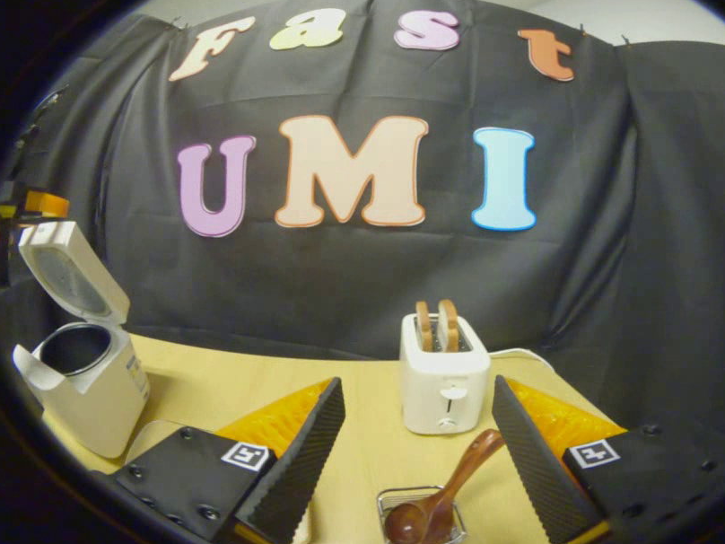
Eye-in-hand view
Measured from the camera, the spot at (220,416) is 0.426 meters away.
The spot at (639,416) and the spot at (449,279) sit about 0.819 meters from each other.
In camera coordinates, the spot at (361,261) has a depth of 0.743 meters.
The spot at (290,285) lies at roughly 0.756 meters from the camera.
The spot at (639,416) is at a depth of 0.459 meters.
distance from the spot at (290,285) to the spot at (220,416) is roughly 0.424 meters
